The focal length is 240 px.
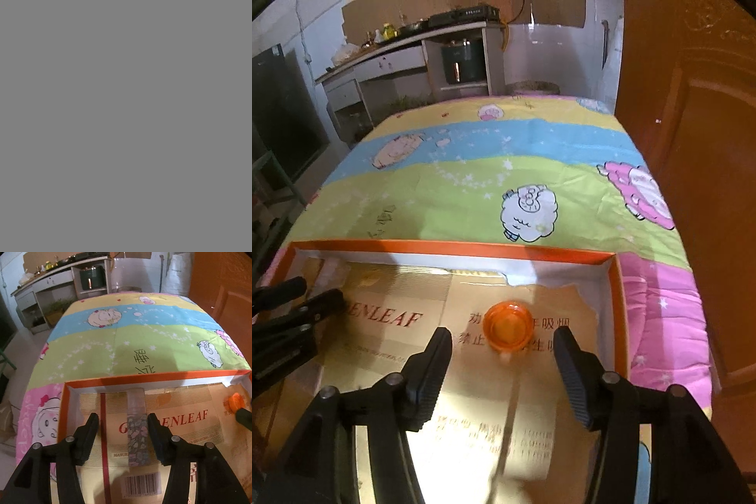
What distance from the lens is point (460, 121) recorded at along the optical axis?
0.352 m

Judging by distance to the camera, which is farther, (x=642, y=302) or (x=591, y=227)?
(x=591, y=227)

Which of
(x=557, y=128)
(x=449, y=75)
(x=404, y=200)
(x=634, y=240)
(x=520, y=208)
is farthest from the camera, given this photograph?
(x=449, y=75)

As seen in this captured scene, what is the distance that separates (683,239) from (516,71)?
5.111 ft

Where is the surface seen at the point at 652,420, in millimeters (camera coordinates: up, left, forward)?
(-59, -54, 57)

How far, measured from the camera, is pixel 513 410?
0.374ft

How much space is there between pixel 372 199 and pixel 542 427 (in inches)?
11.05

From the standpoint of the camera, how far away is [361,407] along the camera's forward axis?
5.9cm

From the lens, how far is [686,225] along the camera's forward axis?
0.354m

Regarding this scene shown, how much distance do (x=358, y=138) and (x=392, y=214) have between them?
5.902ft

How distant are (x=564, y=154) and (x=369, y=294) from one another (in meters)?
0.252

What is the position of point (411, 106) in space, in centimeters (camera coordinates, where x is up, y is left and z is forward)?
(100.4, 62.6, 131.6)

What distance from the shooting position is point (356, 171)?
1.006 feet

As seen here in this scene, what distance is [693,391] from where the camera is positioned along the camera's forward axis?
0.343ft

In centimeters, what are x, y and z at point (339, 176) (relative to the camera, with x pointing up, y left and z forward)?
(13.3, 27.5, 31.3)

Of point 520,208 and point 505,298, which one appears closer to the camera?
point 505,298

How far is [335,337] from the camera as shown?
146 millimetres

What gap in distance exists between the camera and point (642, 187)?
0.224 meters

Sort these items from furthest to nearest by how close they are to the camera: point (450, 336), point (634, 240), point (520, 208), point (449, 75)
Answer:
point (449, 75) > point (520, 208) > point (634, 240) > point (450, 336)

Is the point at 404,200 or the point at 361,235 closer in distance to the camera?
the point at 361,235

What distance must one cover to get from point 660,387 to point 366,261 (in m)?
0.245

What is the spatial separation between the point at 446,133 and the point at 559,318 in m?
0.319

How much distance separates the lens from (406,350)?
0.459 ft
